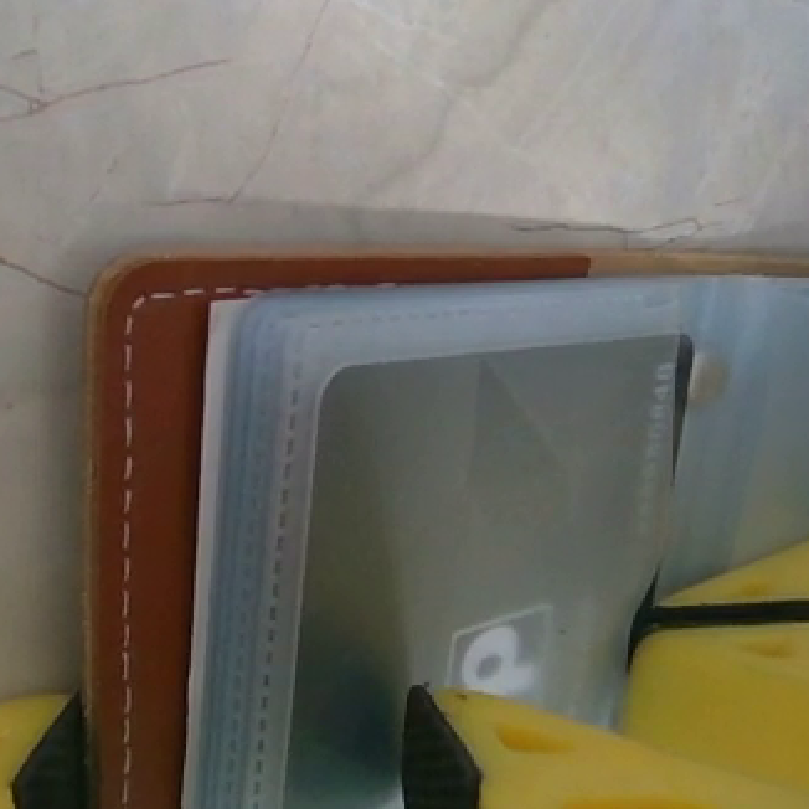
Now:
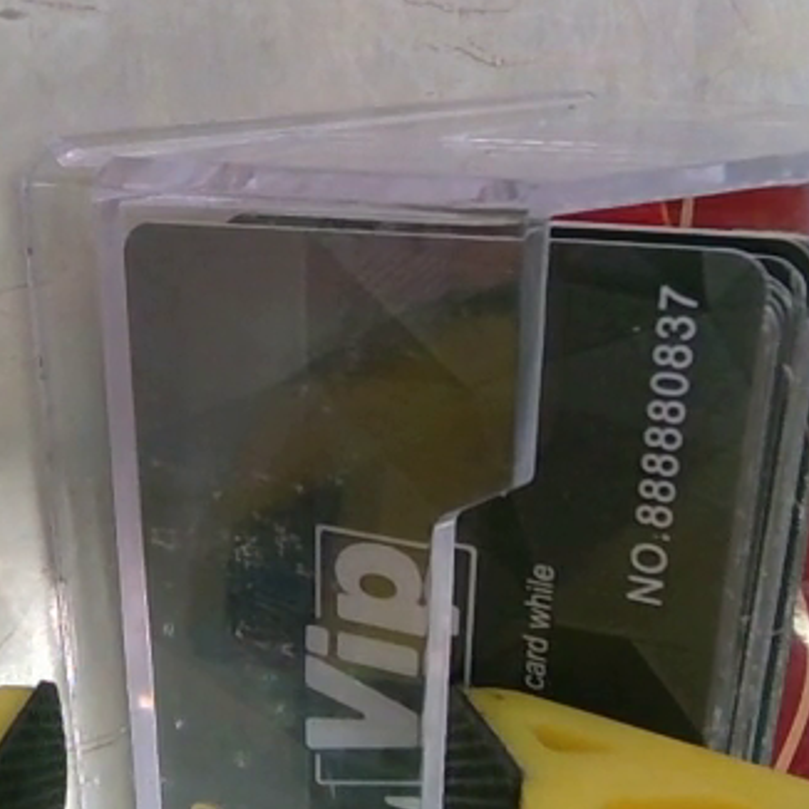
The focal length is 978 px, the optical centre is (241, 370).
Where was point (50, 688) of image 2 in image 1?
on the gripper
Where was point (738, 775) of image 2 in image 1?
on the gripper
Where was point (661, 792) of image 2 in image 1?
on the gripper
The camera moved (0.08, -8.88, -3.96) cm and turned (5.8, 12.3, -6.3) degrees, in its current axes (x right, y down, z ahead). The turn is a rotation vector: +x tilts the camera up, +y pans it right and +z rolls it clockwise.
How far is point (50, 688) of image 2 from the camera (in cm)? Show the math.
In image 1: it moves with the camera, so can't triangulate
Depth ≈ 8.9 cm
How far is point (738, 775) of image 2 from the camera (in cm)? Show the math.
In image 1: it moves with the camera, so can't triangulate
Depth ≈ 7.0 cm
